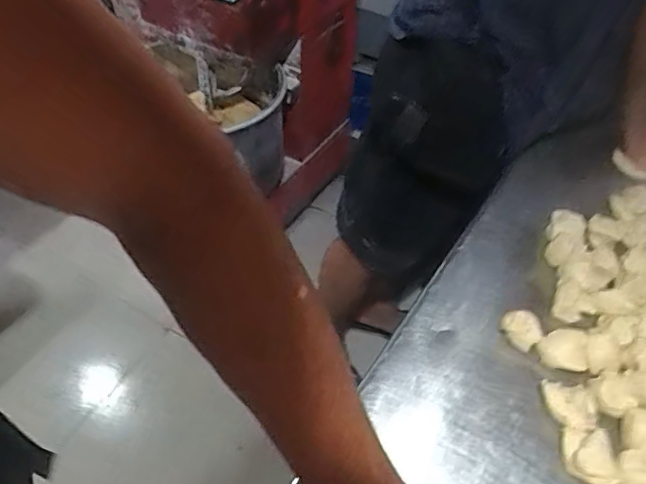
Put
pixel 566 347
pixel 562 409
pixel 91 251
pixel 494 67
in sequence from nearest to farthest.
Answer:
pixel 562 409
pixel 566 347
pixel 494 67
pixel 91 251

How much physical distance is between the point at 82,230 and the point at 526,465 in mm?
1365

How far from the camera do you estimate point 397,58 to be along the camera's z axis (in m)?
0.682

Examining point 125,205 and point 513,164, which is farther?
point 513,164

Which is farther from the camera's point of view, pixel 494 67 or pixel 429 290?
pixel 494 67

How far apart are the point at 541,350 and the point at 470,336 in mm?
55

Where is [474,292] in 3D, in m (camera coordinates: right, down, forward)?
(0.133, 0.044, 0.476)

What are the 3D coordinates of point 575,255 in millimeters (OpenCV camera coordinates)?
(229, 13, 494)

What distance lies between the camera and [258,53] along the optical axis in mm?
1130

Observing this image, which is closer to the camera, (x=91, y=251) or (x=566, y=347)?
(x=566, y=347)

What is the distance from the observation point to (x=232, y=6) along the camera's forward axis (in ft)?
3.327

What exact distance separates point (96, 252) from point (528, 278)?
127.3cm

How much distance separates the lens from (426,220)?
784 mm

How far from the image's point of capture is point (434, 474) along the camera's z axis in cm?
37.5

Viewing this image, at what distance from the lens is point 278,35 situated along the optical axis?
3.618 ft

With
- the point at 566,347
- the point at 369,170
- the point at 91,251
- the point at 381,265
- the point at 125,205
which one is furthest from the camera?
the point at 91,251

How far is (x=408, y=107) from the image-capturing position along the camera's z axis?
0.637 metres

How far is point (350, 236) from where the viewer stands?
912 mm

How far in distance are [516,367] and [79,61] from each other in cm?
37.3

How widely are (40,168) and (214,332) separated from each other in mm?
110

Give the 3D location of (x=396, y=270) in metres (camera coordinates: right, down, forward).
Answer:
(0.123, 0.048, 0.910)

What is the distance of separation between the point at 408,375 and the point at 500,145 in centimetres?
32.4

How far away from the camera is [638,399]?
1.284 ft
